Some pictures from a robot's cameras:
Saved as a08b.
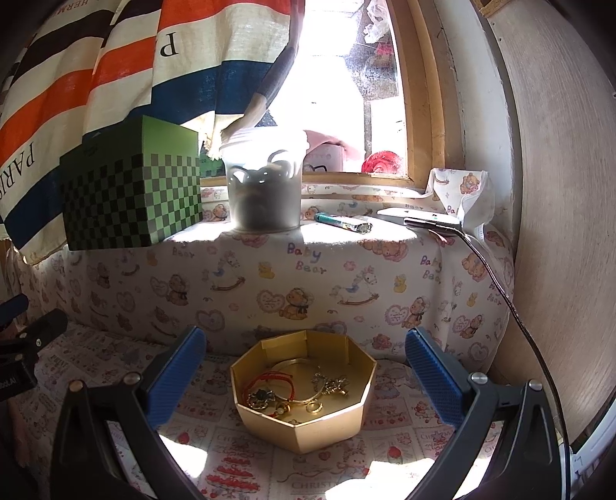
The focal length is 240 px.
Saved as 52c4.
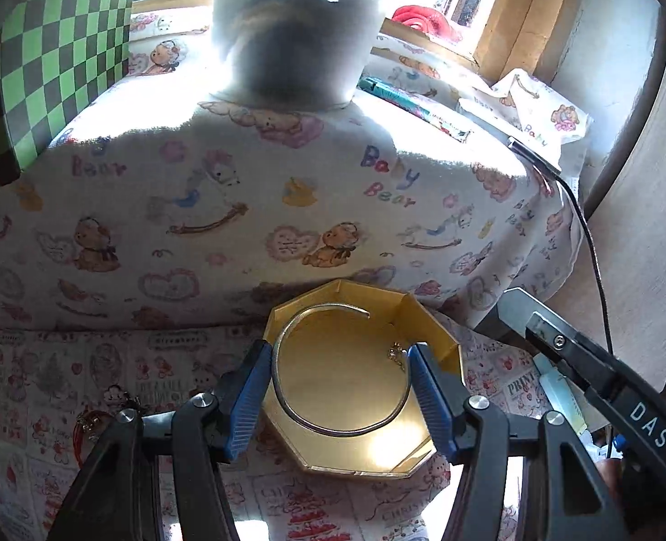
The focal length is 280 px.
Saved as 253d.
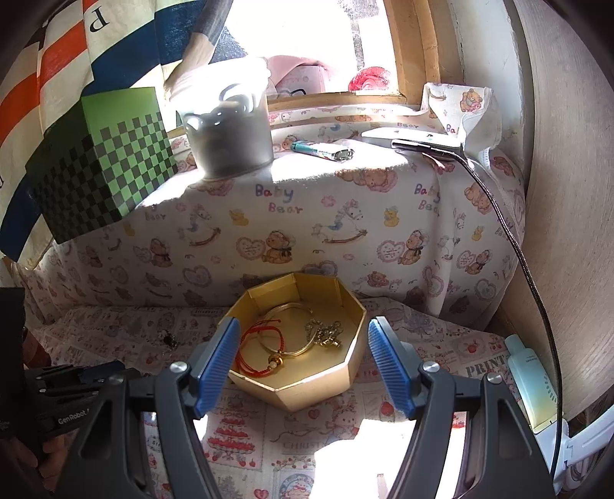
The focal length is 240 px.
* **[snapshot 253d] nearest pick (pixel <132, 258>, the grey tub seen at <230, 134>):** The grey tub seen at <230, 134>
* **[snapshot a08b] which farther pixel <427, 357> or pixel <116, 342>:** Pixel <116, 342>
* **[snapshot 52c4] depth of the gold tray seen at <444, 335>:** 16.5 cm
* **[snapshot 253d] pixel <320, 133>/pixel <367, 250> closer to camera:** Pixel <367, 250>
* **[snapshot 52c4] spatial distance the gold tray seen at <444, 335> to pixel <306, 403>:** 9.7 cm
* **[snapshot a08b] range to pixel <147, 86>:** 21.5 cm
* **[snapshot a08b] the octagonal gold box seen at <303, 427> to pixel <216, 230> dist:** 20.0 cm
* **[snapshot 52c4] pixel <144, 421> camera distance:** 6.6 cm
